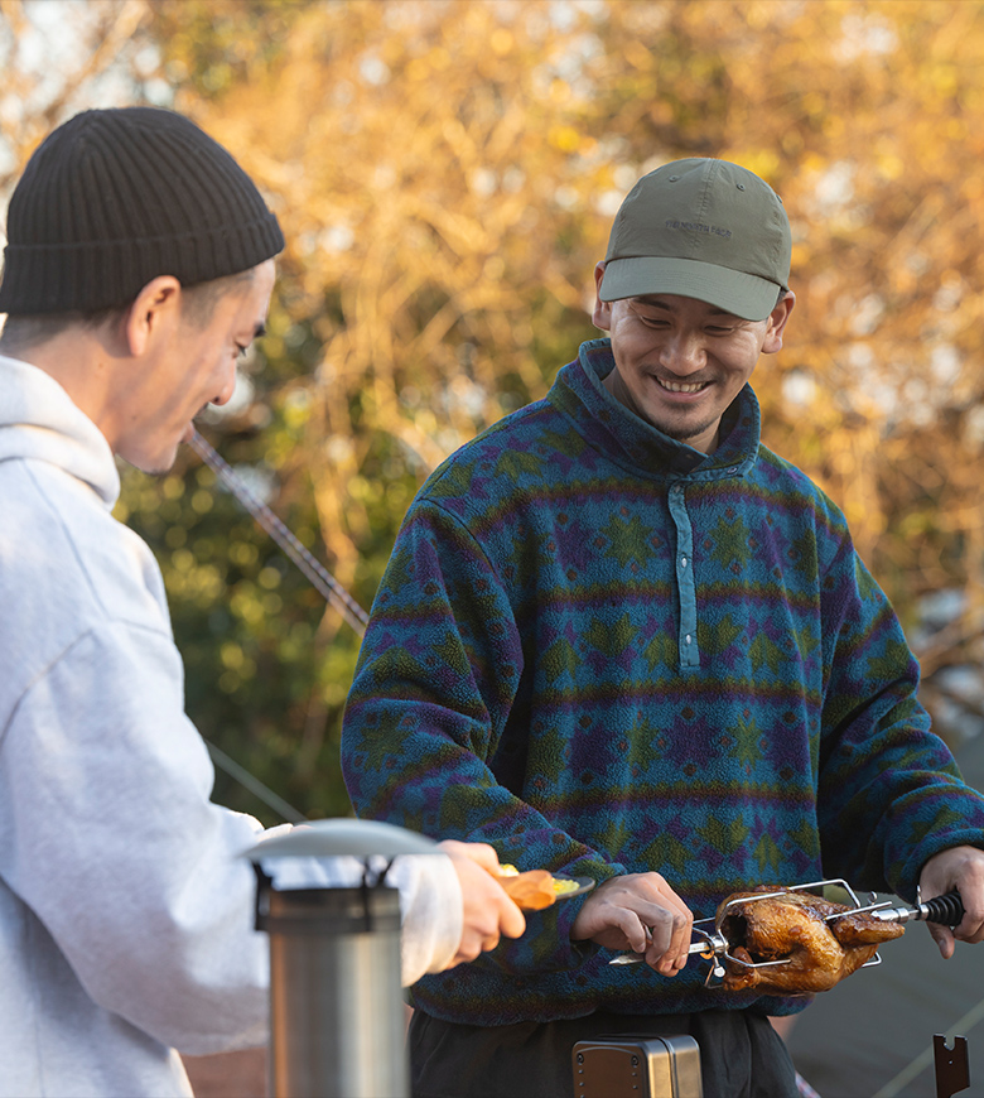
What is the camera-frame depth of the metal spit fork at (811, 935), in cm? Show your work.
Edge pixels: (689, 949), (961, 922)
Real span across the line of sight ~ 23.6 cm
Span in the image = sqrt((961 - 689)**2 + (949 - 922)**2) = 273 px
Focal length ~ 3240 px
Distance = focal length * real span / span in the image = 3240 * 23.6 / 273 = 280.1 cm
